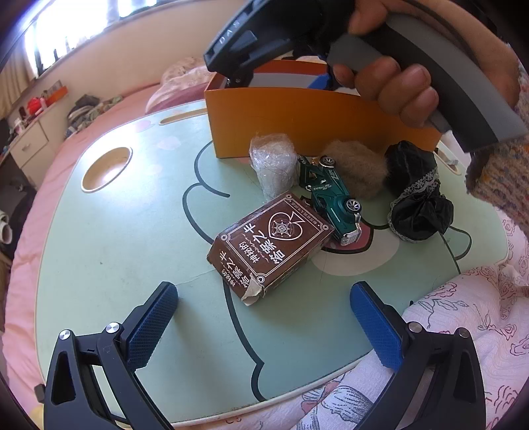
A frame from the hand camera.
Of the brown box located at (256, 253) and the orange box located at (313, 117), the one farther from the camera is the orange box.
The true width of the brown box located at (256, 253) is 0.040 metres.
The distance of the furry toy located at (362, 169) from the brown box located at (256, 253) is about 0.101 metres.
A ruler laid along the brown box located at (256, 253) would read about 0.066 metres.
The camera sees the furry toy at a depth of 0.136 metres.
